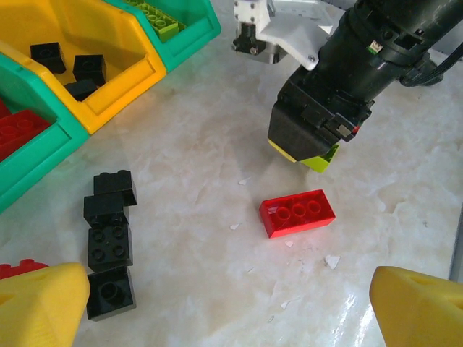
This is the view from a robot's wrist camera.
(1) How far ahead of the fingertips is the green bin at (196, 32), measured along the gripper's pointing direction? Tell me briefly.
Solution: 34.3 cm.
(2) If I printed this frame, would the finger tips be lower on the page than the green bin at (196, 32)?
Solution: Yes.
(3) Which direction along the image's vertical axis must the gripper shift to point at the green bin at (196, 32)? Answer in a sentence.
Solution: Go up to aim at the green bin at (196, 32).
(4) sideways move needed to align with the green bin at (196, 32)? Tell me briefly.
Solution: Around 4.3 cm to the left.
